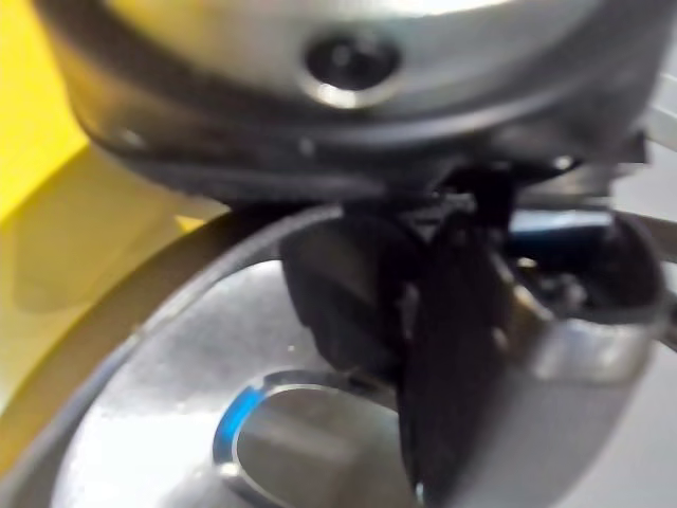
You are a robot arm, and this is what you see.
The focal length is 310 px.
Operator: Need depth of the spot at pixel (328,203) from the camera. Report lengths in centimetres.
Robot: The distance from the camera to the spot at pixel (328,203) comes out to 6.0 cm.
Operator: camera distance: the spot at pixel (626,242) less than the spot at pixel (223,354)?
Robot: Yes.
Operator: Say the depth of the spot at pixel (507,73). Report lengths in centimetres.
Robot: Along the camera's viewing axis, the spot at pixel (507,73) is 3.9 cm out.
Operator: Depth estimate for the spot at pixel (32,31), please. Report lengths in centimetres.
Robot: The range from the camera to the spot at pixel (32,31) is 7.0 cm.
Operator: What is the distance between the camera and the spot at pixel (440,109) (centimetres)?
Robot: The estimated depth of the spot at pixel (440,109) from the camera is 4.1 cm.
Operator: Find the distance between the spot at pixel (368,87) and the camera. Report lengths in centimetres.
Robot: The spot at pixel (368,87) sits 4.0 cm from the camera.
